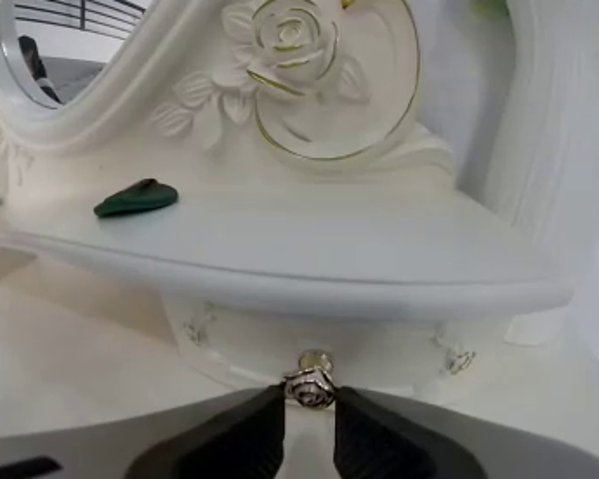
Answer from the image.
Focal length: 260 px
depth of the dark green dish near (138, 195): 15.4 cm
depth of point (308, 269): 8.0 cm
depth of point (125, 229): 12.3 cm
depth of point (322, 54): 14.7 cm
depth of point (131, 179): 23.2 cm
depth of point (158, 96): 19.4 cm
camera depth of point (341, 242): 9.9 cm
